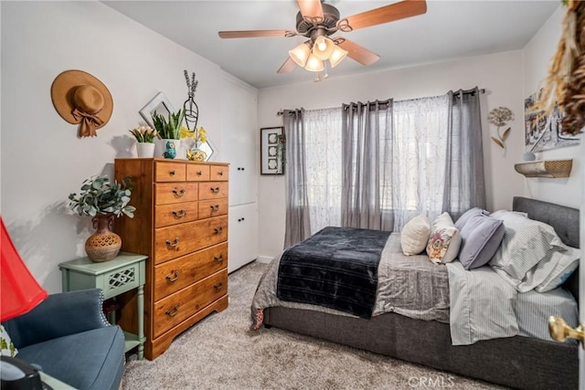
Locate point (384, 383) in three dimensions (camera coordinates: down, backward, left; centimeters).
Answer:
(119, -177, -58)

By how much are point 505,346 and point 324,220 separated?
2.36 meters

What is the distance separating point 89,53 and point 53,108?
517mm

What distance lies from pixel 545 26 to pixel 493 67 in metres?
0.60

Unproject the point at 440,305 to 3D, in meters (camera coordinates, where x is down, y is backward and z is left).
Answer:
(0.73, -1.83, -0.97)

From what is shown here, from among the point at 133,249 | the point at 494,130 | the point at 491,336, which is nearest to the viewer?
the point at 491,336

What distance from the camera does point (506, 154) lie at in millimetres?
3016

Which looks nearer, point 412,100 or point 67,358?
point 67,358

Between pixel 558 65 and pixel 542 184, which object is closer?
pixel 558 65

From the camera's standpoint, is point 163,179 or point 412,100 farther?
point 412,100

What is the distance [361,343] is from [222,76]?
10.7 feet

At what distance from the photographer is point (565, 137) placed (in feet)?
6.77

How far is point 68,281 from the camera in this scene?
1853mm

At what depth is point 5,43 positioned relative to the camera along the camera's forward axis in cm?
164

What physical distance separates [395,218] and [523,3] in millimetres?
2231

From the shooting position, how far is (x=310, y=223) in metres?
3.89

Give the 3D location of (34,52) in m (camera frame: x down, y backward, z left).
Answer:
(-0.90, -1.76, 1.63)

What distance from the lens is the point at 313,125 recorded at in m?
3.84

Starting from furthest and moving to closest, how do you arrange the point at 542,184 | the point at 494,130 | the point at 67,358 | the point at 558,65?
the point at 494,130 → the point at 542,184 → the point at 67,358 → the point at 558,65

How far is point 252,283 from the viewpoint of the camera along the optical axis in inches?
135

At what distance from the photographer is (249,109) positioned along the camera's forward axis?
160 inches

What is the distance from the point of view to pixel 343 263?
2.13 metres

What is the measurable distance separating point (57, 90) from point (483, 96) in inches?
153
